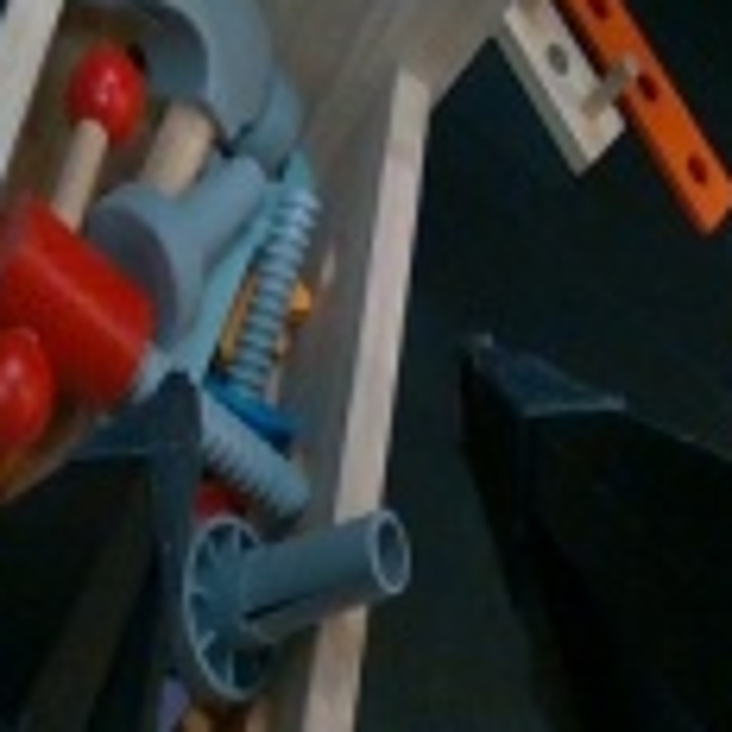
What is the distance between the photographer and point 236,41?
27.7 centimetres

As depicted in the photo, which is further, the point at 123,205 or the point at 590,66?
the point at 590,66

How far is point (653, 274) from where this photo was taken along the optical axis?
1.459 ft

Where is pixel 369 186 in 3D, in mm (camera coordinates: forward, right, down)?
(288, 1, -40)

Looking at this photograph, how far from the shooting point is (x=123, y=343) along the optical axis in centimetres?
22.6

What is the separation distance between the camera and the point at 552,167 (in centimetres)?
43.3

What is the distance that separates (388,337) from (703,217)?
25.9 centimetres

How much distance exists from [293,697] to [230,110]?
12.5 centimetres

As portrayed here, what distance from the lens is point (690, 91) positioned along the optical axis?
494 mm

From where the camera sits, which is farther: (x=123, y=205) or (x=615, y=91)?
(x=615, y=91)

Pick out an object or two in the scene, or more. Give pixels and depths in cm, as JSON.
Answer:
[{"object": "orange strip", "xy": [627, 47], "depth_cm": 46.9}]

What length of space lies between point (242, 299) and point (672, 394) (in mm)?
222

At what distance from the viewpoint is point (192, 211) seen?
25.5cm

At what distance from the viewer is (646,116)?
1.522 ft

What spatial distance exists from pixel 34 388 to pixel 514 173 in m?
0.256

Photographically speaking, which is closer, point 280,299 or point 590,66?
point 280,299

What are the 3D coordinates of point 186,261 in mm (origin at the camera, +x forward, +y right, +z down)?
(247, -45, -20)

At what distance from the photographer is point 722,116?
1.637 feet
